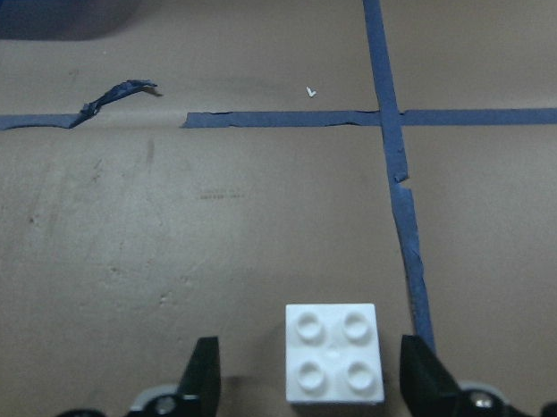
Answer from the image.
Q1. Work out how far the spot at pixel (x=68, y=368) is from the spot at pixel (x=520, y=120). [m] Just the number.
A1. 0.236

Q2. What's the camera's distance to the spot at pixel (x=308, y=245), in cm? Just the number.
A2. 18.2

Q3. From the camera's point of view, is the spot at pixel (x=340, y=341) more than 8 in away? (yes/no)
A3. No

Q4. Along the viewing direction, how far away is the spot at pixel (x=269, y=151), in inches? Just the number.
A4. 8.1

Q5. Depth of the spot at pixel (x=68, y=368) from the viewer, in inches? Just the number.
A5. 6.4

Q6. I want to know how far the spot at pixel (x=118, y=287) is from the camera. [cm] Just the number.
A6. 17.6

